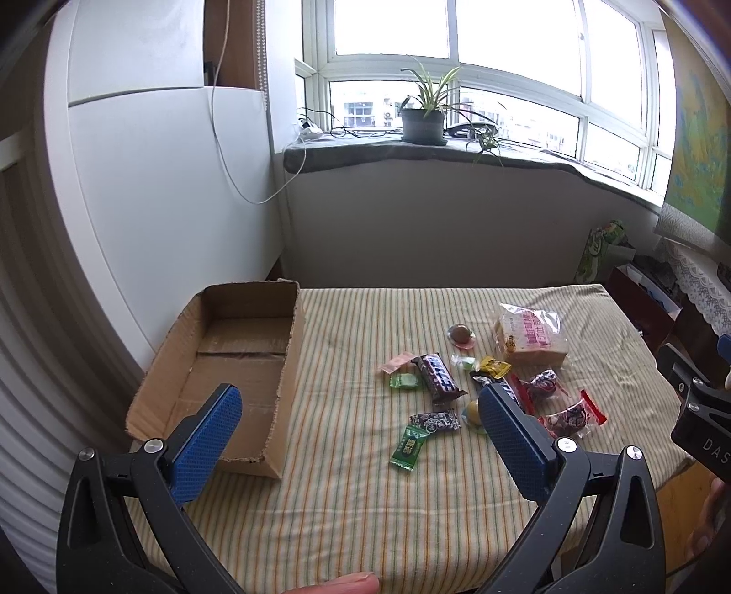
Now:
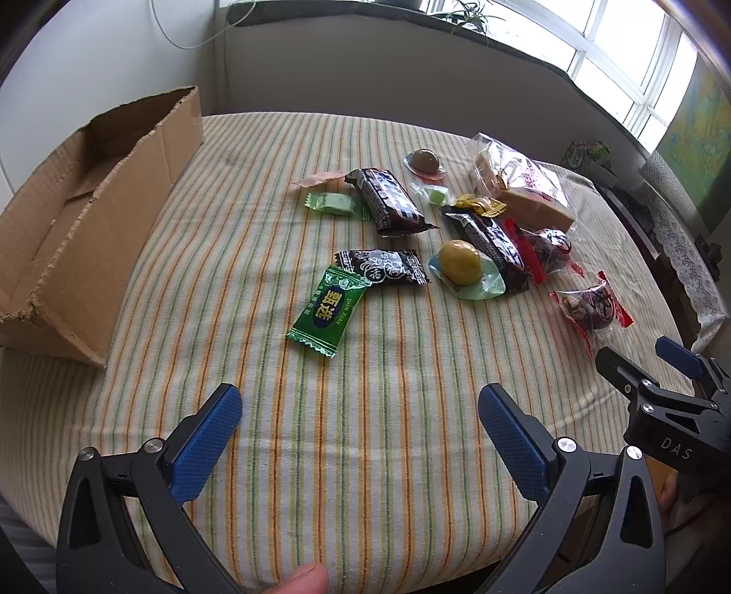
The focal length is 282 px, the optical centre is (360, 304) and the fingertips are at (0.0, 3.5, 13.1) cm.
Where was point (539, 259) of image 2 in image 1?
[531, 398]
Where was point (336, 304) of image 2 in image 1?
[412, 445]
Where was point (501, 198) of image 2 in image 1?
[509, 359]
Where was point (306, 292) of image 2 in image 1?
[396, 439]
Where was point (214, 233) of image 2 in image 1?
[337, 403]
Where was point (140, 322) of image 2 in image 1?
[303, 456]
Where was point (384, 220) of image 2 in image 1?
[435, 394]
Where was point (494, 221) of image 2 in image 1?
[504, 378]
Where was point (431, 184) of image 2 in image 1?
[465, 354]
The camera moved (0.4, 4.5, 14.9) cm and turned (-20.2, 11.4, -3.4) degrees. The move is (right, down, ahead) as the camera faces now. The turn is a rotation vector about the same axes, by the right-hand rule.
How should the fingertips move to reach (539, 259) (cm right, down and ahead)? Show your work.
Match in image 1: (531, 398)
Lens distortion: too large to triangulate
Depth ≈ 17.0 cm
Right of the camera ≈ 12.8 cm
Down from the camera ≈ -3.2 cm
Offset = (right, down, depth) - fingertips = (12.8, -3.2, 17.0) - (0.0, 3.5, 13.1) = (12.8, -6.7, 3.9) cm
Is that point where the fingertips would close? no
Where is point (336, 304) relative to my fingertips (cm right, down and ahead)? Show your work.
Match in image 1: (412, 445)
Lens distortion: too large to triangulate
Depth ≈ 13.5 cm
Right of the camera = (x - centre x) * depth / focal length = (336 - 360) * 13.5 / 282 = -1.1 cm
Down from the camera = (y - centre y) * depth / focal length = (304 - 304) * 13.5 / 282 = 0.0 cm
Offset = (right, down, depth) - fingertips = (-1.1, 0.0, 13.5) - (0.0, 3.5, 13.1) = (-1.1, -3.5, 0.4) cm
Is that point where the fingertips would close? no
